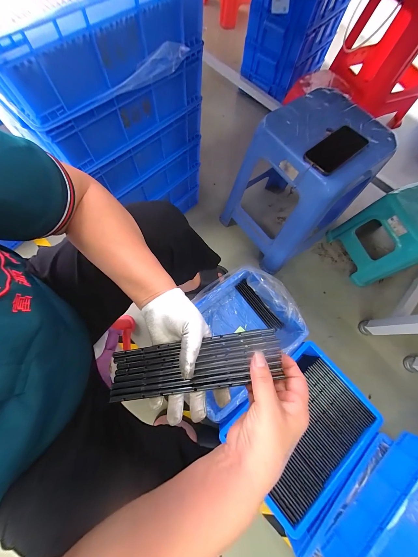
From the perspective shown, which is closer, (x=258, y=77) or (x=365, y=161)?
(x=365, y=161)

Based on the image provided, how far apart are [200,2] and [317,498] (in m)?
1.18

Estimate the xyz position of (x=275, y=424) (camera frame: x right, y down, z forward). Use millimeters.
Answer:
(65, 142, 194)

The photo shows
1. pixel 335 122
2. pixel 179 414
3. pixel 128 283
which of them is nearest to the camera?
pixel 179 414

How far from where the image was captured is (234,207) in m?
0.79

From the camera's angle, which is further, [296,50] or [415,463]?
[296,50]

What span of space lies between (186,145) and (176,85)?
15.8 centimetres

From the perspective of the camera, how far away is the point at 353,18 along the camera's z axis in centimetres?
85.5

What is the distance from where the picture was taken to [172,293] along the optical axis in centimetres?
26.9

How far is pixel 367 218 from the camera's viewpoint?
71.0 centimetres

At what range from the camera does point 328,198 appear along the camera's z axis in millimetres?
467

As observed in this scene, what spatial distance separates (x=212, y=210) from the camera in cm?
87.6

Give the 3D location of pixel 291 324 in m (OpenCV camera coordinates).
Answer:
(0.279, 0.157, 0.676)

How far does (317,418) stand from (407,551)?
0.43 m

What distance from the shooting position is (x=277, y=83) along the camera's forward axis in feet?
3.19

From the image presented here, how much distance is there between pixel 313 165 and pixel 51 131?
1.717 ft

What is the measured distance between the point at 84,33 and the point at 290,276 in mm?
839

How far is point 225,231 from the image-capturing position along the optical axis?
889 mm

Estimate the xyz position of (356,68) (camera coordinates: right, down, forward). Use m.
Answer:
(0.775, -1.106, 1.047)

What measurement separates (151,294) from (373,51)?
1.60 m

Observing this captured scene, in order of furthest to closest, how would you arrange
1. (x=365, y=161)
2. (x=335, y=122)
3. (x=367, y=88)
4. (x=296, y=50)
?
(x=367, y=88), (x=296, y=50), (x=335, y=122), (x=365, y=161)

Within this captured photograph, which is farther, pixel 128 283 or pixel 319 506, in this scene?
pixel 319 506

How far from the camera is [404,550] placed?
1.906 feet
